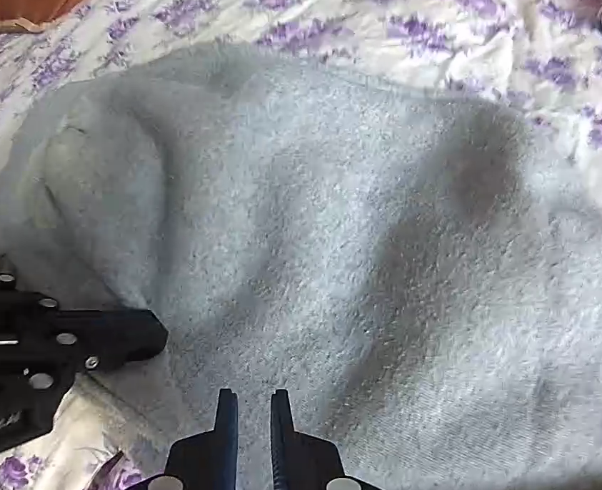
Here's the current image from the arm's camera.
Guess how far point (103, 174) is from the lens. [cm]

18.5

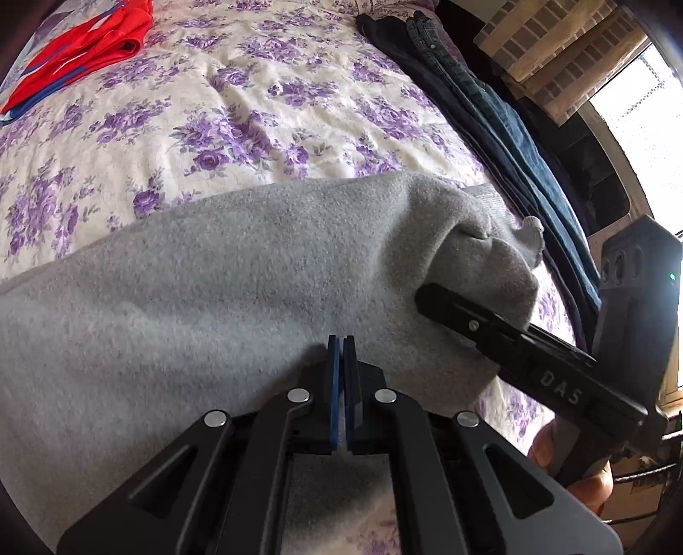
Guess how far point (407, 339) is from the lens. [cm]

12.8

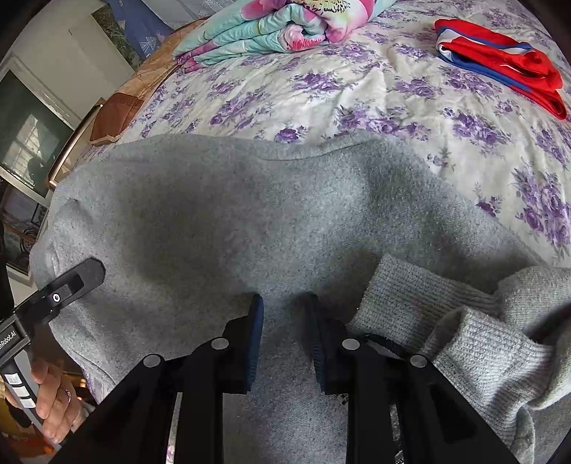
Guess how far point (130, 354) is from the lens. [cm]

11.5

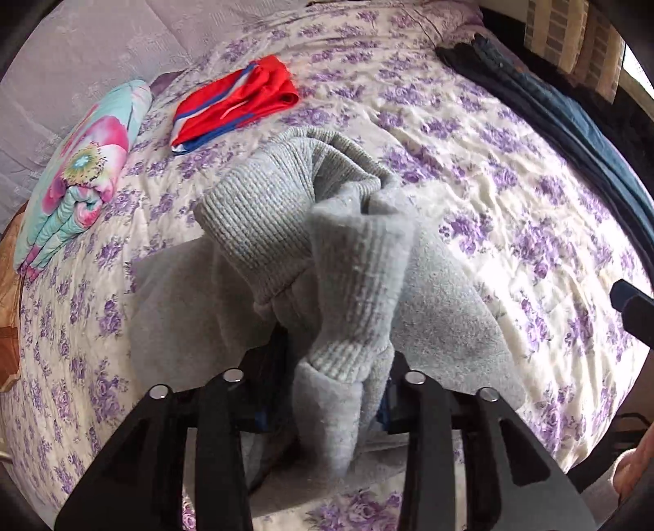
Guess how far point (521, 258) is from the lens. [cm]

17.7

